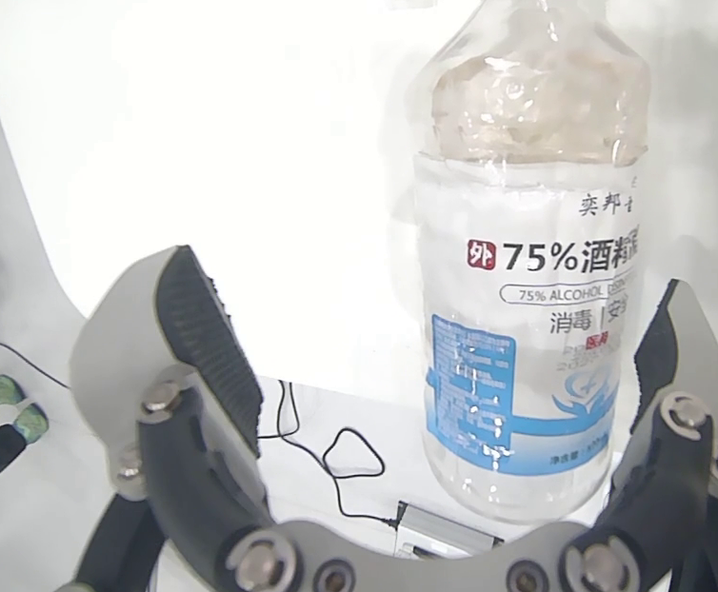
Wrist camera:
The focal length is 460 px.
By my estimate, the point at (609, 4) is 0.117 meters from the camera.
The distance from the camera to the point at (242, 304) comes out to 0.248 meters.
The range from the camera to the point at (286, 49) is 0.172 meters.
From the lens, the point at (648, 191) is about 0.135 meters away.
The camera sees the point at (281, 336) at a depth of 0.246 meters.
